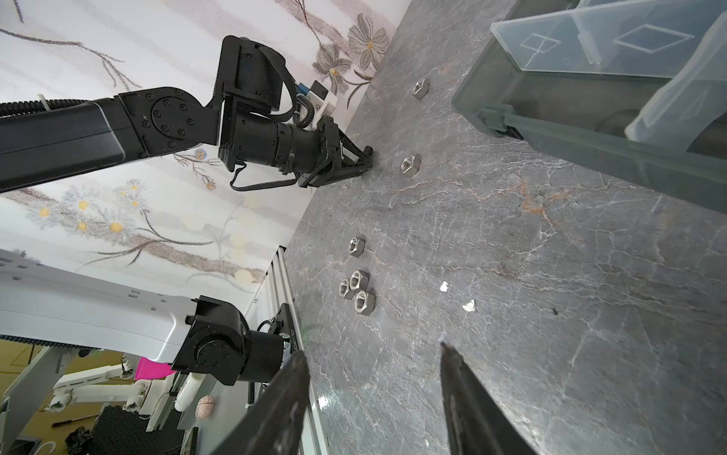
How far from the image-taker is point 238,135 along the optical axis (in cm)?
30.0

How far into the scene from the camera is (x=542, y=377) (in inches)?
5.98

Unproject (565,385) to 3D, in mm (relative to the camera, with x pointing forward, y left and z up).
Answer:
(143, -107, -87)

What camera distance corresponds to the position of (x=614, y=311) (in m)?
0.138

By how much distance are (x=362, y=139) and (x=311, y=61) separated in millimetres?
235

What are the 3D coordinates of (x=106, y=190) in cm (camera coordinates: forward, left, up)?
(50.4, 52.3, 5.0)

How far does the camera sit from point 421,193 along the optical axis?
0.993 ft

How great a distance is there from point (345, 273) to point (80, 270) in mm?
575

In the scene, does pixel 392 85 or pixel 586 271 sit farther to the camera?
pixel 392 85

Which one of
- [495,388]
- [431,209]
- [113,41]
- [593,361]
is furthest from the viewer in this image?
[113,41]

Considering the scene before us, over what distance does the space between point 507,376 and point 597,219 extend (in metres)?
0.108

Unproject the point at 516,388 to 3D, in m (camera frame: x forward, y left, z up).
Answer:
(0.160, -0.089, -0.099)

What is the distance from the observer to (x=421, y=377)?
8.48 inches

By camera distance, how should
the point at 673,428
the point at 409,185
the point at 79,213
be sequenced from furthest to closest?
1. the point at 79,213
2. the point at 409,185
3. the point at 673,428

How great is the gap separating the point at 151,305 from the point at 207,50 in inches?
17.99

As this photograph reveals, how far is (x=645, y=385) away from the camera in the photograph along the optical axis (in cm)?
12.1

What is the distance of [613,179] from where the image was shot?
0.525ft

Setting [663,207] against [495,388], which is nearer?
[663,207]

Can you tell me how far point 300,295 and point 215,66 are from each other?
46.2 centimetres

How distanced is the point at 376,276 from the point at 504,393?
0.564ft

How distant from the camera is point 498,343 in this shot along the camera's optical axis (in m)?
0.178

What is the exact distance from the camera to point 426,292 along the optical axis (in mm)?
243

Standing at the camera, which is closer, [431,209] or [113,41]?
[431,209]
